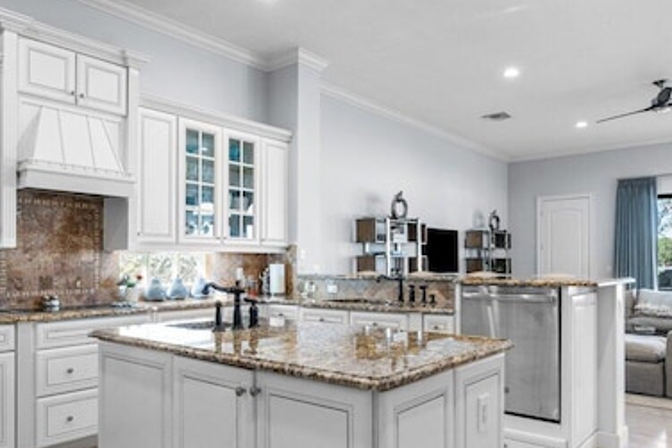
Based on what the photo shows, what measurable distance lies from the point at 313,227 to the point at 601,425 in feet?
9.72

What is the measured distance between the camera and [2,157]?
3351 millimetres

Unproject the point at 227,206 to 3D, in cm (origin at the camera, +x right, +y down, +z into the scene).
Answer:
(-93, -14, 480)

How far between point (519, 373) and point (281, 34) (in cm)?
340

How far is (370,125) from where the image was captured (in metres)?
6.98

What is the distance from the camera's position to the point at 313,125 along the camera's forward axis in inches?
217

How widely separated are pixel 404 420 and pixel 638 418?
3.62m

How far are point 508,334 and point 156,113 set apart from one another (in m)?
2.99

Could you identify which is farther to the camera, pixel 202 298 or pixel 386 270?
pixel 386 270

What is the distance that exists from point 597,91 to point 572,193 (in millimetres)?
3327

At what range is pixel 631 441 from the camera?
381 cm

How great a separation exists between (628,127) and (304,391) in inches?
309

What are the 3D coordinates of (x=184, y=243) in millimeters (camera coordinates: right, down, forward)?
(-1201, 162, 4412)

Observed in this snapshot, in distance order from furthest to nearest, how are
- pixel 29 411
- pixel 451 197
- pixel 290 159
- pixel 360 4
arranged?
pixel 451 197 > pixel 290 159 > pixel 360 4 > pixel 29 411

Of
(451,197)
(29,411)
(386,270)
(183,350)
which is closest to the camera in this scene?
(183,350)

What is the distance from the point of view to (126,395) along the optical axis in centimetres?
231

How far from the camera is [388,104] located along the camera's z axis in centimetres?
707

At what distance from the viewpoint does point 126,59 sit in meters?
4.02

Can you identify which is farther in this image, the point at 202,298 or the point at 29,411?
the point at 202,298

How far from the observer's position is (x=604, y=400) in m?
3.69

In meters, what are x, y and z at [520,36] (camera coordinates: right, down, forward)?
(1.59, -1.61, 5.05)

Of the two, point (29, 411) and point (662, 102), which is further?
point (662, 102)

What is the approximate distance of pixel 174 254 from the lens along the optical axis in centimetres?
479
